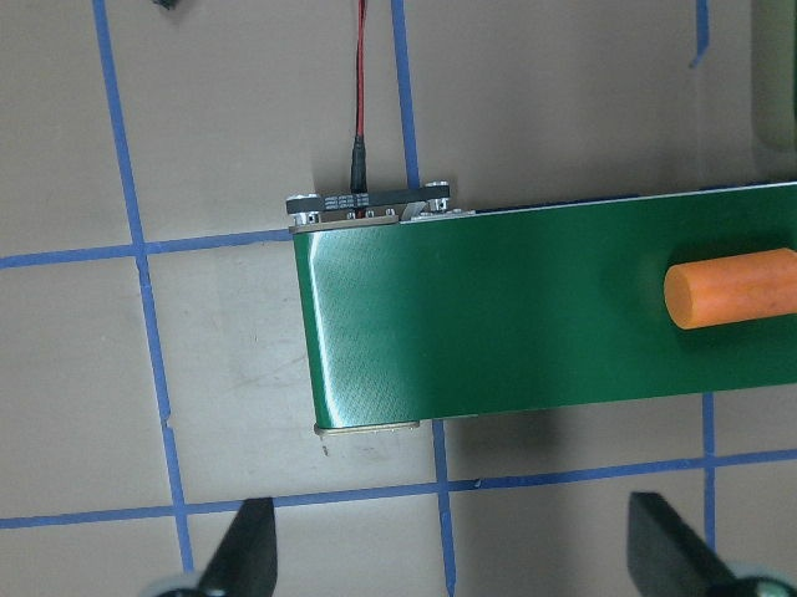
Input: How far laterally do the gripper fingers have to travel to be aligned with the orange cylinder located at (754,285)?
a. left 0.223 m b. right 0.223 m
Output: b.
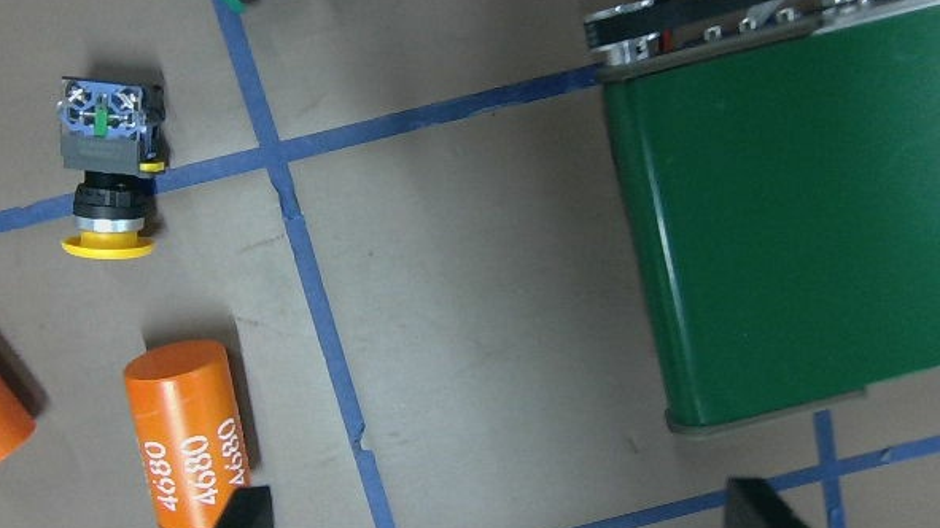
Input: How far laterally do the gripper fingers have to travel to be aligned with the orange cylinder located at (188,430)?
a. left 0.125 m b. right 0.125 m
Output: a.
